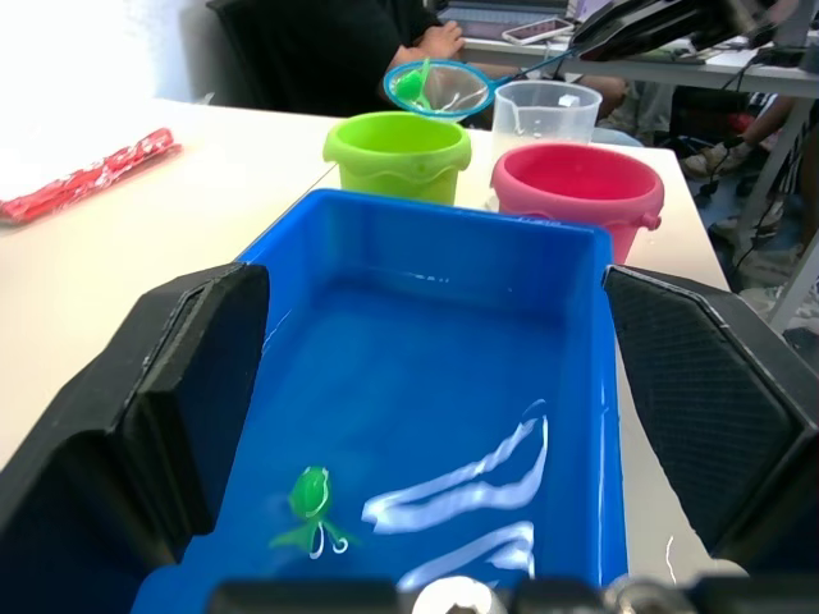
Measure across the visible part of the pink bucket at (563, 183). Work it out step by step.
Actual size ≈ 11.8 cm
Edge pixels: (502, 156), (658, 225)
Apparent size = √((658 - 502)² + (225 - 156)²) = 171 px
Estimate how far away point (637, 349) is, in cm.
8.6
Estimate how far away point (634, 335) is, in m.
0.088
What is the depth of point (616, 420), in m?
0.177
